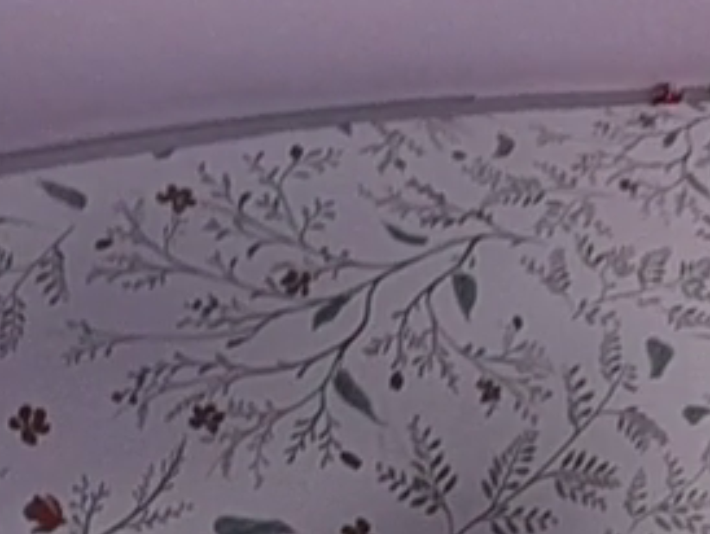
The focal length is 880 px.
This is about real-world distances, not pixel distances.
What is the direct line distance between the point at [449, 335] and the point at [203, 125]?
19.2 cm
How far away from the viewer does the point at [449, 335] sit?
43.5 cm
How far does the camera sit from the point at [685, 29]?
66.2 cm
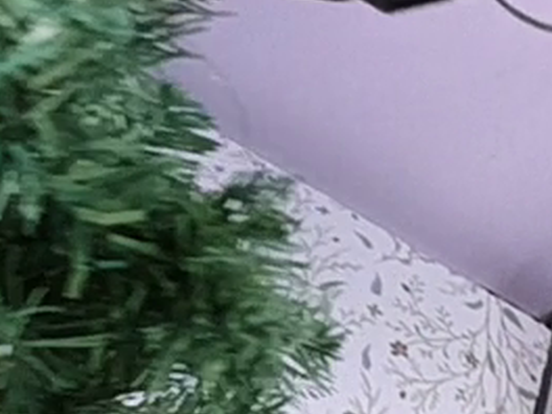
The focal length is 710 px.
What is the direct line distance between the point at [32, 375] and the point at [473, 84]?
61.3 cm
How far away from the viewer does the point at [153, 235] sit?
15.7 cm
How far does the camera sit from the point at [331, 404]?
55.3 cm
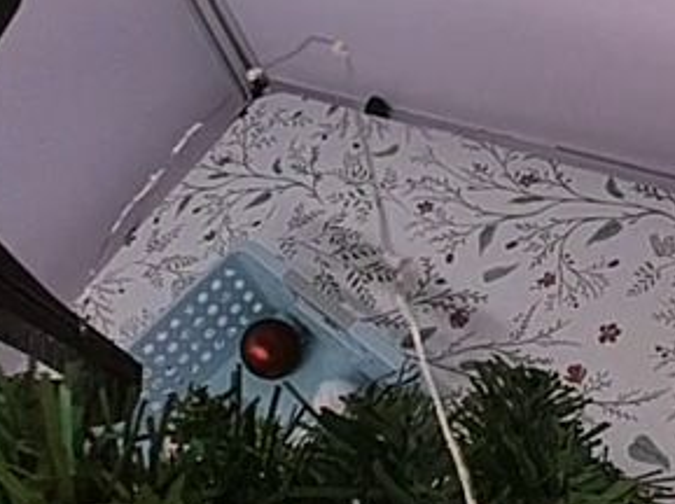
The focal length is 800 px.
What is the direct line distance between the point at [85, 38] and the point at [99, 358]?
66.3 cm
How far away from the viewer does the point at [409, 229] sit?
68.5 cm
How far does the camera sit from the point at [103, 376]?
21.0 cm
